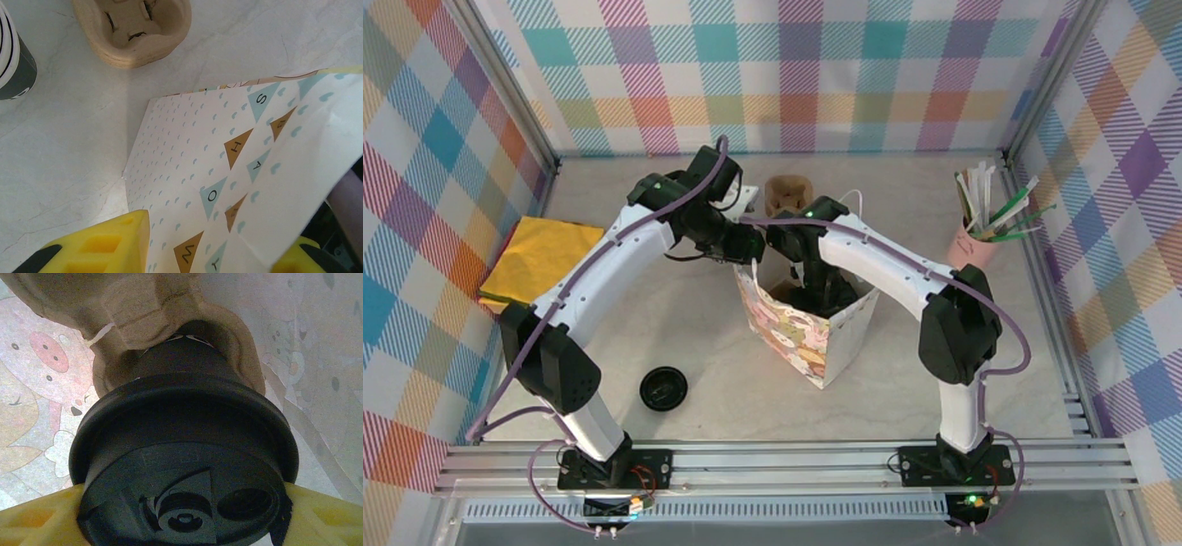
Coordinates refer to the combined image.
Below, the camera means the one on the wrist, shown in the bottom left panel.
How far away from the viewer does the takeout coffee near (181, 460) sit? about 6.1 cm
gripper cam: up or down to line up with the takeout coffee near (181, 460)? up
